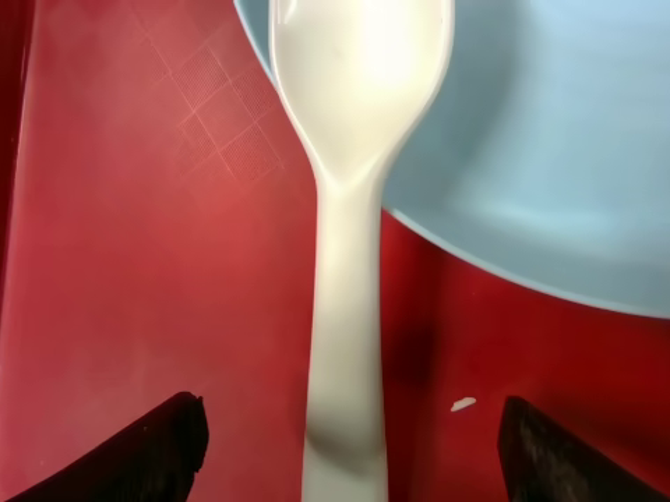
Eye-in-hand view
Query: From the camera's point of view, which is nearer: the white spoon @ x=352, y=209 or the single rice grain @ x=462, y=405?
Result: the white spoon
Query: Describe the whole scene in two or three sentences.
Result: A white spoon lies with its handle toward the bottom of the view and its head overlapping a pale blue dish at the upper right. Both are on a shiny red surface, where a small whitish fleck can also be seen. Two dark gripper fingers show at the bottom, one on each side of the spoon's handle.
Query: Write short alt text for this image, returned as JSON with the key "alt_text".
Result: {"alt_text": "A white spoon resting partly over a light blue dish on a red surface, with dark gripper fingers at the bottom edge."}
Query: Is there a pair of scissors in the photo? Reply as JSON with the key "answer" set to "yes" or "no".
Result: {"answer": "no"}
